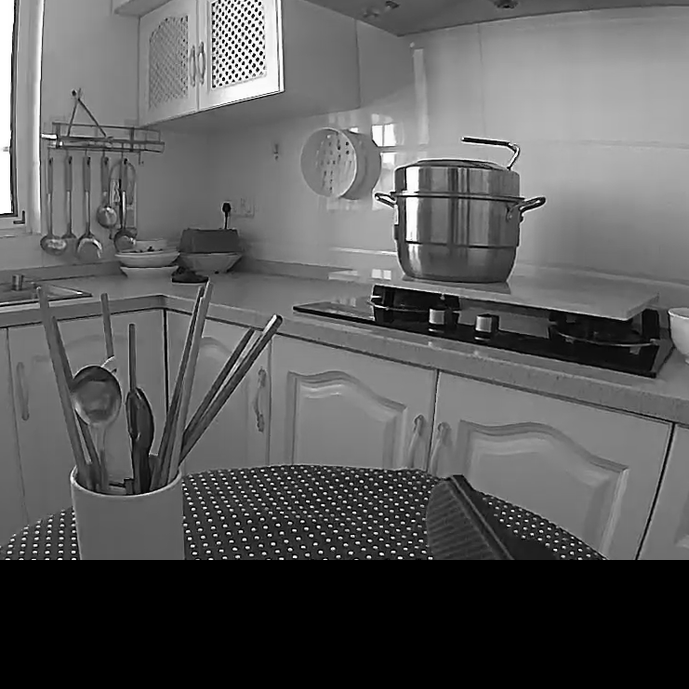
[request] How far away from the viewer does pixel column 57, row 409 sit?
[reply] 1.21 meters.
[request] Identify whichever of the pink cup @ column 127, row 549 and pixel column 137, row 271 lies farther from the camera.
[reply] It would be pixel column 137, row 271.
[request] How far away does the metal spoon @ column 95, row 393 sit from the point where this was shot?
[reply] About 0.38 meters.
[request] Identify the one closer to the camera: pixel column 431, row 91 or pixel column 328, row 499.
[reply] Pixel column 328, row 499 is nearer.
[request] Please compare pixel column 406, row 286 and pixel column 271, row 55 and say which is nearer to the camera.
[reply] Looks like pixel column 406, row 286.
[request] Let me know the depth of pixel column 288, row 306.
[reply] 1.30 meters from the camera.
